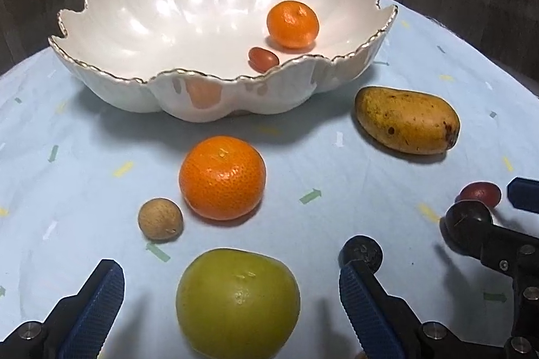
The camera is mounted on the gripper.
Q1. the small brown round fruit seen at (x=161, y=220) how wide
A1. 23 millimeters

Q2. How far is the mandarin from me, looking through this camera?
A2. 257 millimeters

Q3. In this image, which is closer: the small red fruit seen at (x=264, y=59) or the green round fruit seen at (x=238, y=305)?
A3. The green round fruit

